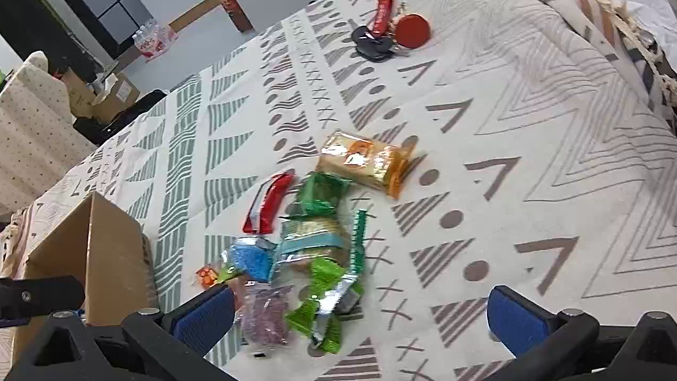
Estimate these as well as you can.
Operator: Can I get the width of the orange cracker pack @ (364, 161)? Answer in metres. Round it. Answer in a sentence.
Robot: Width-wise, the orange cracker pack @ (364, 161) comes in at 0.04 m.
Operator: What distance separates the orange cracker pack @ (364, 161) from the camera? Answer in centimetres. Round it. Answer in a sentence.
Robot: The z-distance from the camera to the orange cracker pack @ (364, 161) is 33 cm.
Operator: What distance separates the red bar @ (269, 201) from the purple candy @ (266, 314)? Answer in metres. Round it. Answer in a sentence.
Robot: A straight line from the red bar @ (269, 201) to the purple candy @ (266, 314) would be 0.12 m long.
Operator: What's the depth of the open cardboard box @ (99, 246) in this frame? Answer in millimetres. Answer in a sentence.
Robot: From the lens, the open cardboard box @ (99, 246) is about 315 mm away.
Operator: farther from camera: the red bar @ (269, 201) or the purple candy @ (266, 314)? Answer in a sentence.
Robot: Of the red bar @ (269, 201) and the purple candy @ (266, 314), the one sitting further away is the red bar.
